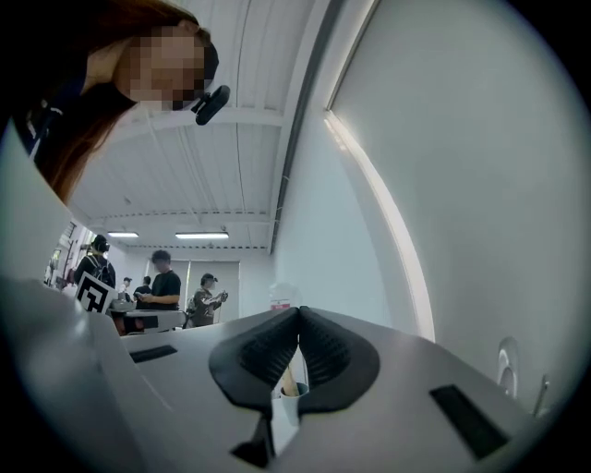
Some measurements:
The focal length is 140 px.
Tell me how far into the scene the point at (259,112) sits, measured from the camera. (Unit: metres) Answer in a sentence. The range from the camera to the point at (259,112) is 1.246 m.
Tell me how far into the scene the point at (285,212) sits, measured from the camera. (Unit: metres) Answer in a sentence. The range from the camera to the point at (285,212) is 2.293 m.
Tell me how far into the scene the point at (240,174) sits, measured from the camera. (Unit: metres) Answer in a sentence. The range from the camera to the point at (240,174) is 2.116 m.
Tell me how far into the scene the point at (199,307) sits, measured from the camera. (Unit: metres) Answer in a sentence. The range from the camera to the point at (199,307) is 2.122 m.
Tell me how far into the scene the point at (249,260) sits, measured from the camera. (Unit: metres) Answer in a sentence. The range from the camera to the point at (249,260) is 4.867 m.
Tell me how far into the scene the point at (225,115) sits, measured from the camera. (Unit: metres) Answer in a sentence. The range from the camera to the point at (225,115) is 1.131 m.
